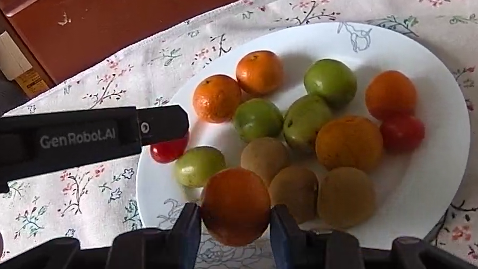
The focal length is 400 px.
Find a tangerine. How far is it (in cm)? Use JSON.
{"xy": [390, 95], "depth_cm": 20.3}
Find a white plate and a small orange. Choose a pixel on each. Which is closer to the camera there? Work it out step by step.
White plate: pixel (417, 186), depth ≈ 17.9 cm
Small orange: pixel (216, 99), depth ≈ 25.9 cm
Depths: 17.9 < 25.9
Closer: white plate
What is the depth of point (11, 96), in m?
0.580
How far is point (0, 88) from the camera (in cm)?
55.9
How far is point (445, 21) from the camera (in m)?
0.252
